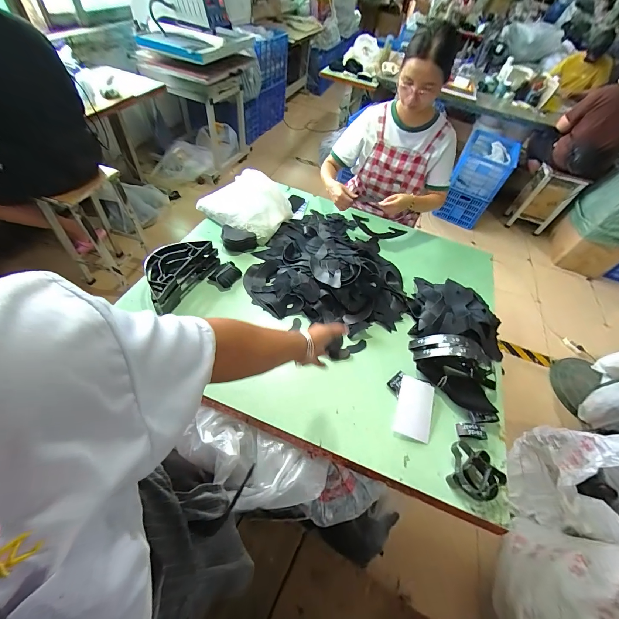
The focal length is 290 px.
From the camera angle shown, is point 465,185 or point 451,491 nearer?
point 451,491

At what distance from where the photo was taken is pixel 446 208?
2493 millimetres

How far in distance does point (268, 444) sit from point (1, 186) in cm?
142.5

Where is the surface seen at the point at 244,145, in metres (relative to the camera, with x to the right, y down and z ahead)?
(-0.554, -1.392, 2.424)

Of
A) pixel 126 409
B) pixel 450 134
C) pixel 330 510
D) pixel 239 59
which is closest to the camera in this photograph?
pixel 126 409

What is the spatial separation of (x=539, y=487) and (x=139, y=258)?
7.568ft

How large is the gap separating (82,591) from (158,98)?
2.36 meters

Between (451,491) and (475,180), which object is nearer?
(451,491)

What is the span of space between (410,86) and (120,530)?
1246mm

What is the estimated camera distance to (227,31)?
1514mm

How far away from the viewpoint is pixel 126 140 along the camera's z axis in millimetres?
1898

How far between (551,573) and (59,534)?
1.44m

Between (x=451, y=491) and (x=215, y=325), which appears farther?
(x=451, y=491)

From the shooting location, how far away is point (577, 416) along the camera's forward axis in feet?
5.12

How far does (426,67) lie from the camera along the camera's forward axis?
89.2 cm

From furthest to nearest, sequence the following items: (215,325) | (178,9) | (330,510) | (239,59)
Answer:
(239,59) → (178,9) → (330,510) → (215,325)

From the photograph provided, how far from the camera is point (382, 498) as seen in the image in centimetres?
113.0

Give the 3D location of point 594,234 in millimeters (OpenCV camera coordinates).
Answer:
(2082, -546, 2081)

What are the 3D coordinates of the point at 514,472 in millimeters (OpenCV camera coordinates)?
(954, 760, 1329)

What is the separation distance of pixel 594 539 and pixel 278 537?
1144mm

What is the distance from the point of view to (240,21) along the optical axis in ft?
6.68

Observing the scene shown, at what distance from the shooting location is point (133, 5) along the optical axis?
1343mm

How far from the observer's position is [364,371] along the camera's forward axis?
83.2 cm
